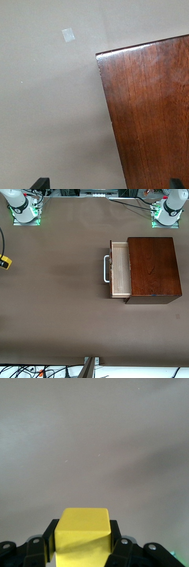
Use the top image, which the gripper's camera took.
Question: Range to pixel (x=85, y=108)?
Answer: 54.2 cm

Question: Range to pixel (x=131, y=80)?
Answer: 32.3 cm

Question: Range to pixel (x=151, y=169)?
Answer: 33.8 cm

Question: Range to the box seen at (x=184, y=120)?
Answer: 32.7 cm

